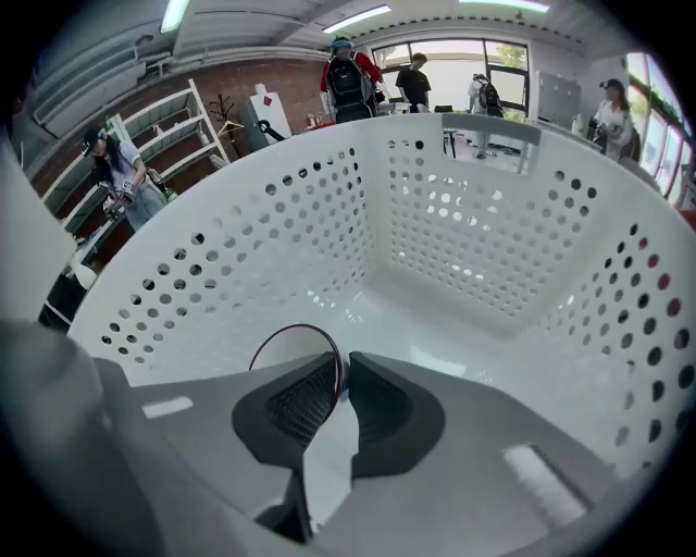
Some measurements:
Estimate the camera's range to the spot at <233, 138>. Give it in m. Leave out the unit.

1.83

